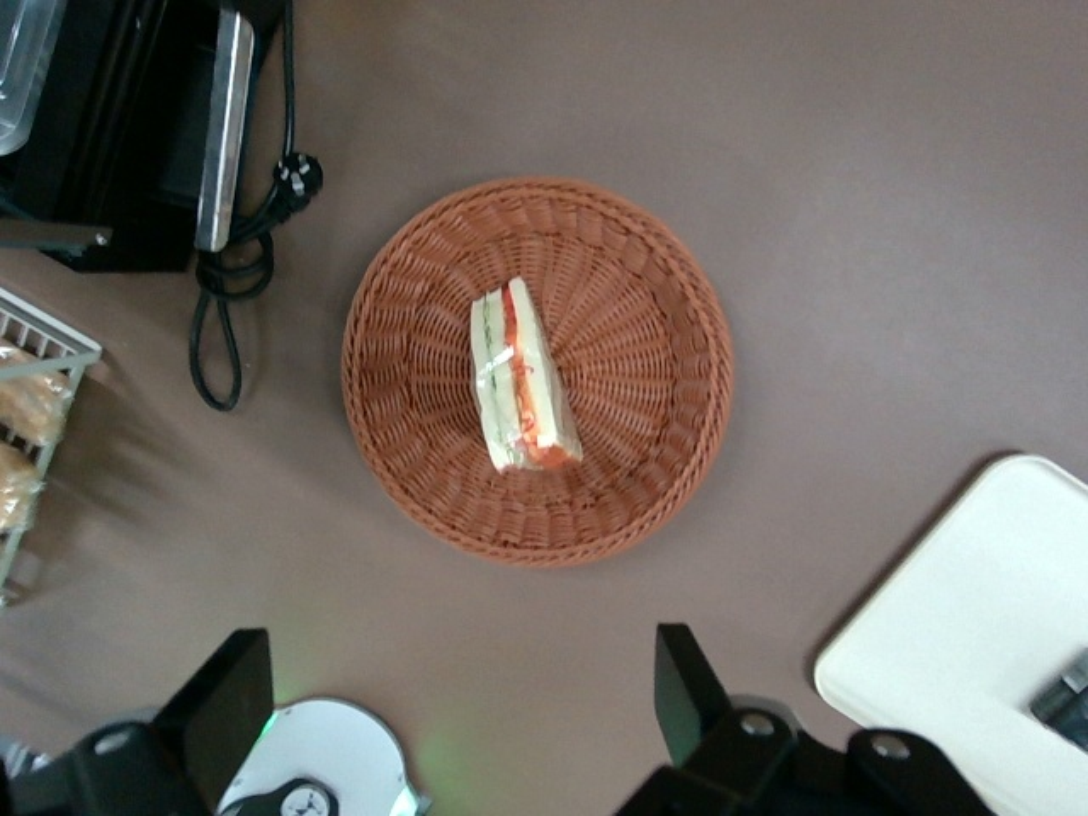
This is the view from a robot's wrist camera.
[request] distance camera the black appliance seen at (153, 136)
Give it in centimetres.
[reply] 46.8 cm
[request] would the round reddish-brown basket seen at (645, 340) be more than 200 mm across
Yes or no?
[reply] yes
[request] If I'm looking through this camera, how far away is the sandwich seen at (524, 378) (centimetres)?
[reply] 45.6 cm
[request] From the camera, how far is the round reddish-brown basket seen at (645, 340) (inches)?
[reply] 20.5 in
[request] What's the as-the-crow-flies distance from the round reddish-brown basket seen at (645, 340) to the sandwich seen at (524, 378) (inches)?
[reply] 4.6 in
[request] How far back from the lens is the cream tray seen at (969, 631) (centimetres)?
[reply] 54.8 cm
